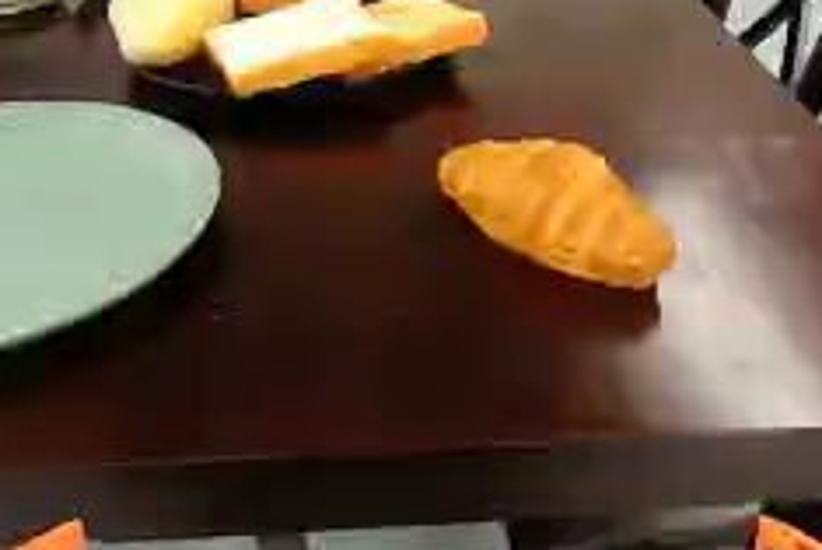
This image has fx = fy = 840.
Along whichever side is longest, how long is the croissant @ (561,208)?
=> 132 mm
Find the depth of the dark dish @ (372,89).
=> 583 mm
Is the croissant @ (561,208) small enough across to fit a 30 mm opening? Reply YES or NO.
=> NO
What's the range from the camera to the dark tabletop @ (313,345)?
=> 375 mm
